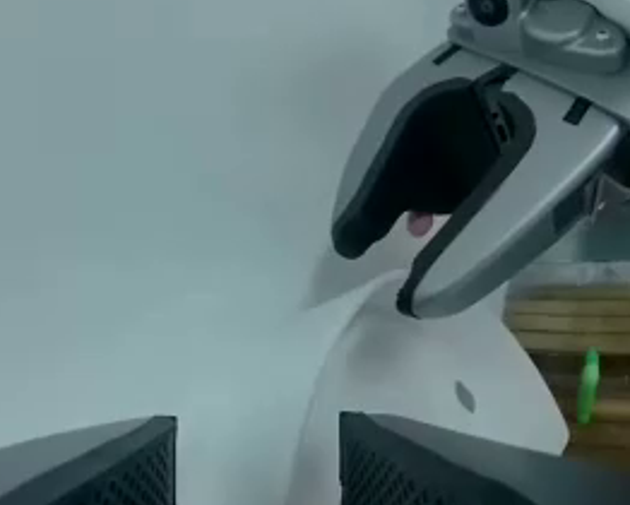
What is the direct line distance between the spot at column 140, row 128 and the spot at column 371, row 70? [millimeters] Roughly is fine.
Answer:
292
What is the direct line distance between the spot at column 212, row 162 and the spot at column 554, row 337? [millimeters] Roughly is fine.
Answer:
1283
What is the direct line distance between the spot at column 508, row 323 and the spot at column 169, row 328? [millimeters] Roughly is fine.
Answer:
1321
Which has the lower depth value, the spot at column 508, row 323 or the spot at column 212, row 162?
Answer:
spot at column 212, row 162
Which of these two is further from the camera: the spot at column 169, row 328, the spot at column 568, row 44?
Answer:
spot at column 169, row 328
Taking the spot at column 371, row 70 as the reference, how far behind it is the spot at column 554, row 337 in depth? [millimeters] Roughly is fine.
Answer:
729
